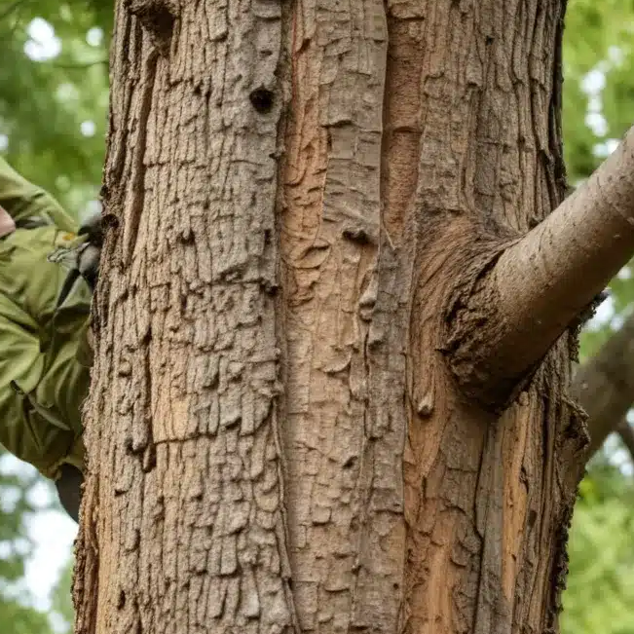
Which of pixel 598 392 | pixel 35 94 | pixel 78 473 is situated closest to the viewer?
pixel 78 473

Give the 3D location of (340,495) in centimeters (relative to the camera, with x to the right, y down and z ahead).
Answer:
(4, 32, 484)

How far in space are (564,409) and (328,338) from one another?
0.76 metres

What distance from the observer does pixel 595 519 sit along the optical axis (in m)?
25.1

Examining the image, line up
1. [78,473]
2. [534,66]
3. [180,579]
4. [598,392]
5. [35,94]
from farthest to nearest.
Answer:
[35,94], [598,392], [78,473], [534,66], [180,579]

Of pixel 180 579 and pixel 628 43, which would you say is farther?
pixel 628 43

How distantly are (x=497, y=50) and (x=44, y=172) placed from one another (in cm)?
1687

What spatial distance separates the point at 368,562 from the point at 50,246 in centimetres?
562

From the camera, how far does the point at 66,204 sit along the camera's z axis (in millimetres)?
26966

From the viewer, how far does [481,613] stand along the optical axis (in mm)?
4946

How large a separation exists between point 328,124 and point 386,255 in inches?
12.5

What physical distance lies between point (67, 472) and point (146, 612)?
3974mm

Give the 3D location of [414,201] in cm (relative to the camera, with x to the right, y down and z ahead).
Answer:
(19, -23, 533)

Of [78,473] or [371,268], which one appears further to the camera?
[78,473]

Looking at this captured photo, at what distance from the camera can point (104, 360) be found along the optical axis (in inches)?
216

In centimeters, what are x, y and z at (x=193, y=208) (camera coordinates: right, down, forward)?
(-25, -21, 527)

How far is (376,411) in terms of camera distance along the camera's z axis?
498 centimetres

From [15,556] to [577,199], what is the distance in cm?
2267

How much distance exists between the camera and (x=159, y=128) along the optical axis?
5538mm

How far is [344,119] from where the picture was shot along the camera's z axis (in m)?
5.34

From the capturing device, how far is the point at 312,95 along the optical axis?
5.37 meters

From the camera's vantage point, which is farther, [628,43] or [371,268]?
[628,43]

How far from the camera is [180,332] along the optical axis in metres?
5.14
